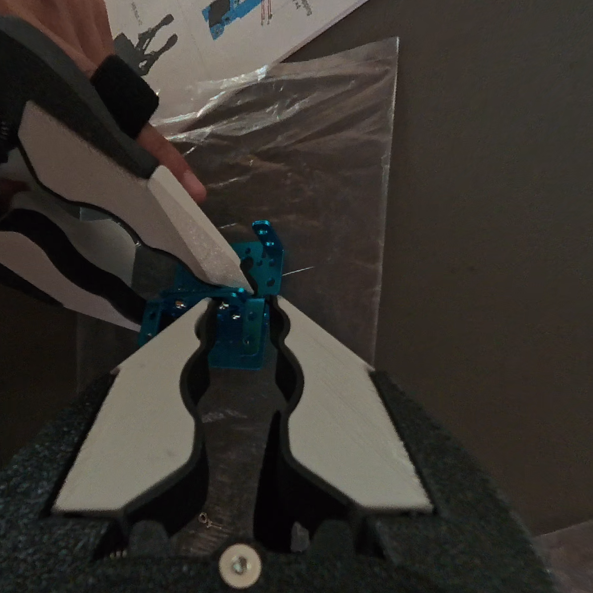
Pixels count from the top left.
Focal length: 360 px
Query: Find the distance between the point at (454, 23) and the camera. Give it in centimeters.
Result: 17.5 cm
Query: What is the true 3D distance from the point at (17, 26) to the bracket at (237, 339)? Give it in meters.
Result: 0.122 m
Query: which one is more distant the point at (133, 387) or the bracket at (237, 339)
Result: the bracket at (237, 339)
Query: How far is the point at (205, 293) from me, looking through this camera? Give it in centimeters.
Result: 15.0 cm
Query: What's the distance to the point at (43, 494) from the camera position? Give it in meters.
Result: 0.055 m
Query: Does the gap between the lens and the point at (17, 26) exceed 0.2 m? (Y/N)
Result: N
